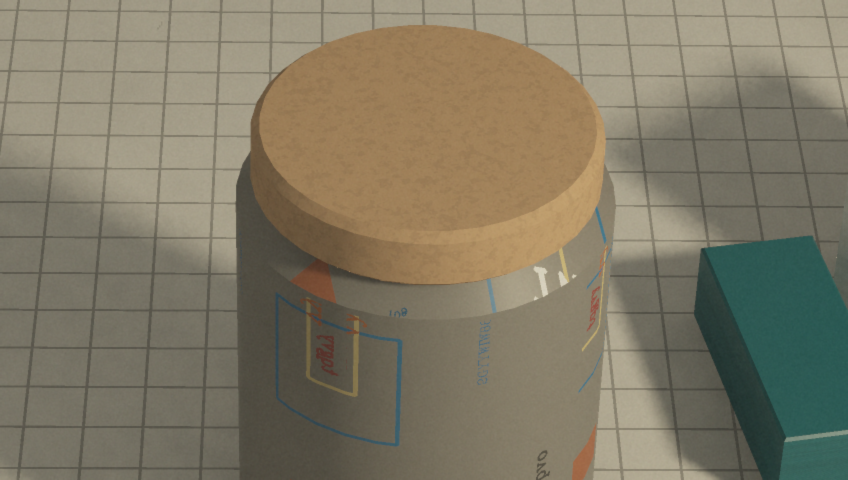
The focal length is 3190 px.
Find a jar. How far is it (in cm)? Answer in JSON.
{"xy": [422, 264], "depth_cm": 67.3}
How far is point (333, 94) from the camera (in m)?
0.705
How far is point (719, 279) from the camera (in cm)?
80.7
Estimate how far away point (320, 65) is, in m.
0.714
